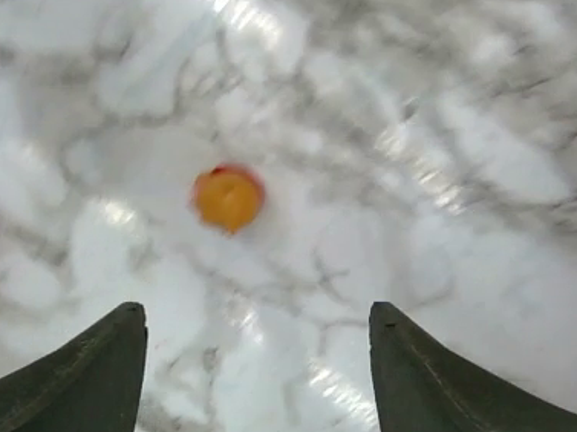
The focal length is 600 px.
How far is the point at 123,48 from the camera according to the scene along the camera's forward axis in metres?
0.274

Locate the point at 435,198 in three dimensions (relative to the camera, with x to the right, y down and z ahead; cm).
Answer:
(6.9, -0.8, 28.4)

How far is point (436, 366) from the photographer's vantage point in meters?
0.099

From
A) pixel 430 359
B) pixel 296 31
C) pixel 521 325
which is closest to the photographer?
pixel 430 359

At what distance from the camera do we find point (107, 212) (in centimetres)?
28.5

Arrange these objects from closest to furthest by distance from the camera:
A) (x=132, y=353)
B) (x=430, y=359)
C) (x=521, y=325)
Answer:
(x=430, y=359), (x=132, y=353), (x=521, y=325)

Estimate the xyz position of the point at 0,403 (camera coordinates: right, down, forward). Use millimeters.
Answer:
(-42, 27, 85)

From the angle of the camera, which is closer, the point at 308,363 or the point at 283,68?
the point at 283,68

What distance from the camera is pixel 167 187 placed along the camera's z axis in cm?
28.4

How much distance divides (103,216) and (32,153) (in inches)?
1.72

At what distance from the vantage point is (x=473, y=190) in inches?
11.15

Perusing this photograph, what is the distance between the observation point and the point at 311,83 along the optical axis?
276 mm

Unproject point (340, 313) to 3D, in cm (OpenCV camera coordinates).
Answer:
(2.5, 4.8, 29.3)

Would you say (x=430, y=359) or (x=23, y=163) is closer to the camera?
(x=430, y=359)

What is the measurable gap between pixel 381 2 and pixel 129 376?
0.206m

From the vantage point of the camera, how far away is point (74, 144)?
281 mm

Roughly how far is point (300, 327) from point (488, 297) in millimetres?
93

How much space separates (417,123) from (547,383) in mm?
146

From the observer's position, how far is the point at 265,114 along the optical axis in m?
0.278

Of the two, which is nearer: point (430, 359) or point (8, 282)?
point (430, 359)

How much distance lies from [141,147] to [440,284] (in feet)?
0.512

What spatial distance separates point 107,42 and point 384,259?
163 millimetres

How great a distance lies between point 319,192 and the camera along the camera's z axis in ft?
0.931
